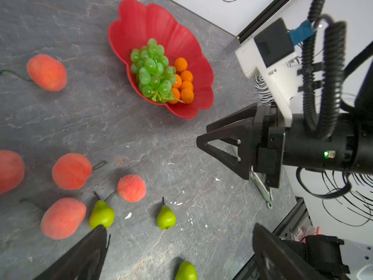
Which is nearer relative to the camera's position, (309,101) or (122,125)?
(309,101)

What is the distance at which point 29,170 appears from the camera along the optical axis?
184 millimetres

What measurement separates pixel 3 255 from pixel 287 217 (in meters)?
0.671

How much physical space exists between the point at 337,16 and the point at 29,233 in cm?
92.0

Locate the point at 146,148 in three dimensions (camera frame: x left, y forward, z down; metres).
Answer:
(0.076, 0.291, 0.016)

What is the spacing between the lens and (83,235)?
0.650 ft

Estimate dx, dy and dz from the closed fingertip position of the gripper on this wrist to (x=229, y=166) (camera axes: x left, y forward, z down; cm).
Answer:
(-5.8, 10.4, -2.1)

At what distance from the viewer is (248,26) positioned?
733 millimetres

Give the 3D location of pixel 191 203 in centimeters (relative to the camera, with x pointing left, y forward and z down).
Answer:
(-1.0, 31.8, 12.1)

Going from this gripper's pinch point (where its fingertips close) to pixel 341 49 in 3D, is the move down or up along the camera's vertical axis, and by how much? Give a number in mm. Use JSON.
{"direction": "up", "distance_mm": 105}

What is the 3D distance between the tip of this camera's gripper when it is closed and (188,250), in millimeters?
235

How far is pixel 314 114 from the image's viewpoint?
156mm

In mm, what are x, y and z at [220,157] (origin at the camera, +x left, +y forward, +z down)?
(-43, 205, 22)

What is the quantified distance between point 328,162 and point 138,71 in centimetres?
30.2

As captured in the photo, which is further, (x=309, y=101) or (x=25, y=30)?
(x=25, y=30)

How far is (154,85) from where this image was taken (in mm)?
265

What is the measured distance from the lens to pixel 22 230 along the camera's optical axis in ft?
0.547

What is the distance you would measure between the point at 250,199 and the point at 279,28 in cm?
40.1

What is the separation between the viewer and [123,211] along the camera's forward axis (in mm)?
235

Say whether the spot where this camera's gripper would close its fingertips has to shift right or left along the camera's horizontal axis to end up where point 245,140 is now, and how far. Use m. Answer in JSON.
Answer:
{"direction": "right", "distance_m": 0.068}

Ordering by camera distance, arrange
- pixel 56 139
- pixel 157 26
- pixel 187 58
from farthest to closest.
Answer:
pixel 187 58, pixel 157 26, pixel 56 139

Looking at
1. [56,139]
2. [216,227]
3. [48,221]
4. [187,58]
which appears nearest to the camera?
[48,221]

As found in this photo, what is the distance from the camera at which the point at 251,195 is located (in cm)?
45.2

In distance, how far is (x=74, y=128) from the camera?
22.7 cm

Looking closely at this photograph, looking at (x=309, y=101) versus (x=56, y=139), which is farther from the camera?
(x=56, y=139)

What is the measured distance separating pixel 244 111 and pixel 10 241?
31.0cm

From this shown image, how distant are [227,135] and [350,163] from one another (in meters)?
0.113
